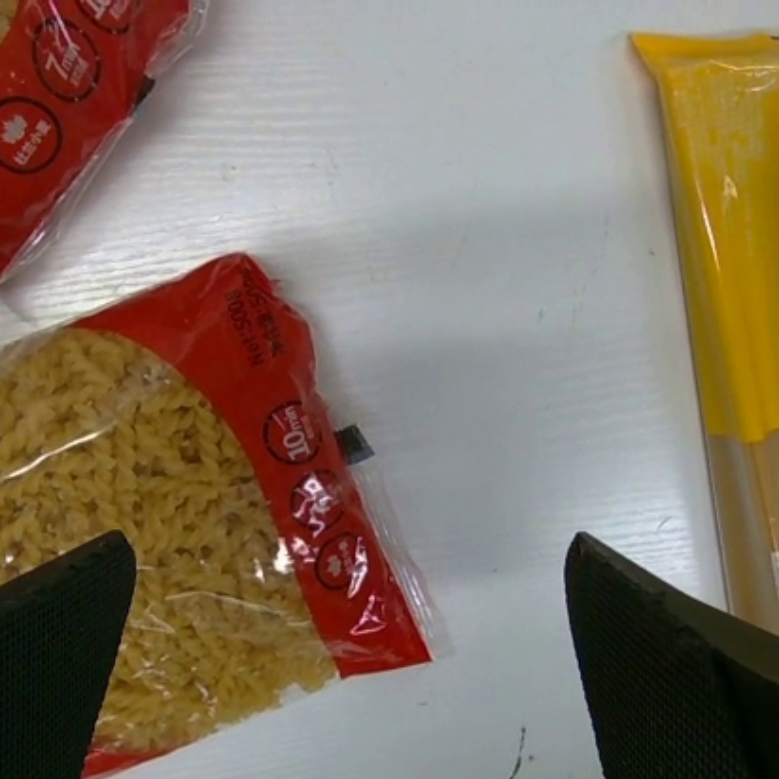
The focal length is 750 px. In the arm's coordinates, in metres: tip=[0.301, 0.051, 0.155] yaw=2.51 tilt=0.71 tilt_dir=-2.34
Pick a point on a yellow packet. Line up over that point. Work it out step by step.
Yellow packet: at (762, 112)
Where the gripper would land: (321, 450)
Error right in the image ≈ 0.156 m
Error up in the image ≈ 0.118 m
Image right, in the arm's axes = (cos(yaw), sin(yaw)) = (cos(2.51), sin(2.51)) = (-0.807, 0.590)
Image up, in the arm's axes = (-sin(yaw), cos(yaw)) = (-0.590, -0.807)
Move = error right × image right + error up × image up = 0.156 × (-0.807, 0.590) + 0.118 × (-0.590, -0.807) = (-0.196, -0.003) m
New position = tip + move = (0.301, 0.051) + (-0.196, -0.003) = (0.105, 0.048) m
Distance to move = √((-0.196)² + (-0.003)²) = 0.196 m
Lined up to begin with (within 0.02 m)? 0.196 ≥ 0.02, so no
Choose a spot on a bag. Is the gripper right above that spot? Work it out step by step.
Bag: at (161, 420)
Where the gripper would land: (321, 450)
Error right in the image ≈ -0.053 m
Error up in the image ≈ 0.011 m
Image right, in the arm's axes = (cos(yaw), sin(yaw)) = (cos(2.51), sin(2.51)) = (-0.807, 0.590)
Image up, in the arm's axes = (-sin(yaw), cos(yaw)) = (-0.590, -0.807)
Move = error right × image right + error up × image up = -0.053 × (-0.807, 0.590) + 0.011 × (-0.590, -0.807) = (0.036, -0.040) m
New position = tip + move = (0.301, 0.051) + (0.036, -0.040) = (0.337, 0.011) m
Distance to move = √(0.036² + (-0.040)²) = 0.054 m
Lined up (within 0.02 m)? 0.054 ≥ 0.02, so no
